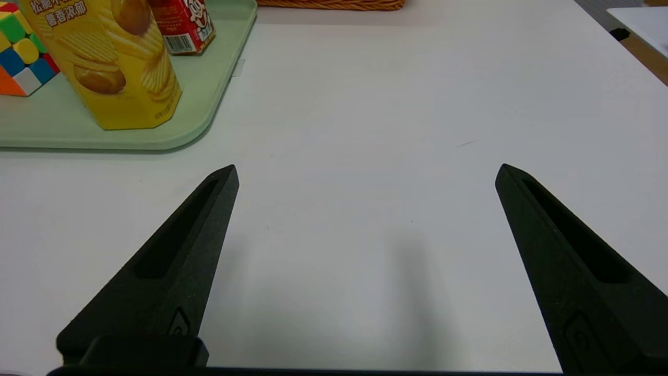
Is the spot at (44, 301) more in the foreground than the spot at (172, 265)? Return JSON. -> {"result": false}
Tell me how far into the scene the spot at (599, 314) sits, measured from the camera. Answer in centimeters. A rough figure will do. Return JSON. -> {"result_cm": 7}
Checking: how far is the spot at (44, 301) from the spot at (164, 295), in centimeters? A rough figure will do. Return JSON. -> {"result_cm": 15}
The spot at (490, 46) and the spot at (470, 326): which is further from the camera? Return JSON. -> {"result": "spot at (490, 46)"}
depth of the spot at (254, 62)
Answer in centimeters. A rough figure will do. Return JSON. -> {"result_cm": 33}
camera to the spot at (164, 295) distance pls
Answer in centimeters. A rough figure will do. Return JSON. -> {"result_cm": 7}
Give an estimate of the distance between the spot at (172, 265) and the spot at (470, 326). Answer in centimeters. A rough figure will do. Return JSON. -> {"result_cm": 14}
